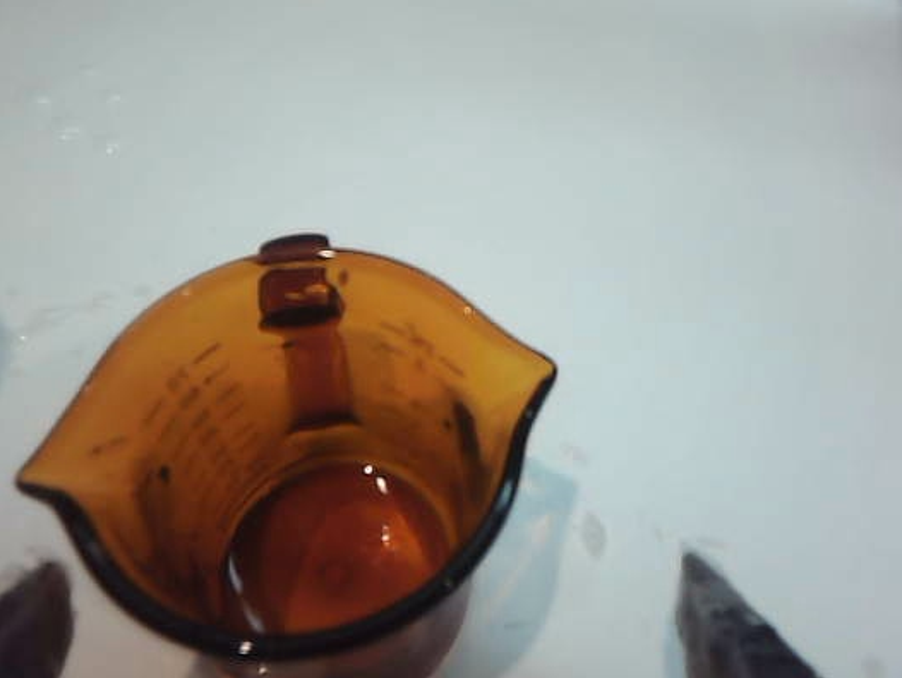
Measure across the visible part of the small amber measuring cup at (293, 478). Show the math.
True size ~ 5.8 cm
Edges: (176, 642), (437, 280)
Size in the image = sqrt((437 - 176)**2 + (642 - 280)**2) = 446 px
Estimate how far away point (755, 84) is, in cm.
25.1
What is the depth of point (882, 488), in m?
0.163
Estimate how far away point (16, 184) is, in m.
0.213
